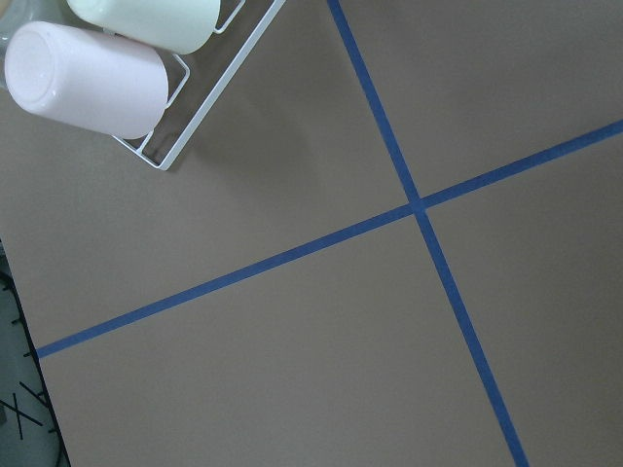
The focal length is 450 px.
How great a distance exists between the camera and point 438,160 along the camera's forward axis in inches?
15.17

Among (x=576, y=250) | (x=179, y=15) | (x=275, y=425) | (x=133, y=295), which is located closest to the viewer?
(x=179, y=15)

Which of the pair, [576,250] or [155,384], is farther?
[155,384]

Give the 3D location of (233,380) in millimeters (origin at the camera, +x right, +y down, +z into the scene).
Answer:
(-71, 131, 410)

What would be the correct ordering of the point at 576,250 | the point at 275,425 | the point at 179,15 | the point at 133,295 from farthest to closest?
the point at 133,295, the point at 275,425, the point at 576,250, the point at 179,15

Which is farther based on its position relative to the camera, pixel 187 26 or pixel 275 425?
pixel 275 425

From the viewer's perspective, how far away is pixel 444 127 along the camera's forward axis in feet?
1.265

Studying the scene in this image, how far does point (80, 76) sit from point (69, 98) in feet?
0.050

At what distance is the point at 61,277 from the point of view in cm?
44.5

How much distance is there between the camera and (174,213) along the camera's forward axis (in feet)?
1.398

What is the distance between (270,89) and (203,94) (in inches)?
2.51

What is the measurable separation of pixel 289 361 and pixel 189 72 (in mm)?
282

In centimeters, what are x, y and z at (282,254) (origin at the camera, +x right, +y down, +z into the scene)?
(-2.6, 1.6, 40.6)

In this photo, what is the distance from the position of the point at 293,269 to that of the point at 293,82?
17.0 cm

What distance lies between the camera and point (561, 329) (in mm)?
363

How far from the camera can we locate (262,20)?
41.6cm

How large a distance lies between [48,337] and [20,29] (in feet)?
0.967

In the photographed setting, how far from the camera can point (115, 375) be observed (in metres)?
0.430

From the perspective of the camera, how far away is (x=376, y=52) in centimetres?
39.9

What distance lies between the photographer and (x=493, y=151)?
0.378 meters

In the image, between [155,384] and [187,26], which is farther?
[155,384]

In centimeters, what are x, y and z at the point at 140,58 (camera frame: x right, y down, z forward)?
(-11.9, -12.3, 31.4)

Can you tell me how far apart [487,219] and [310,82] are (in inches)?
7.71
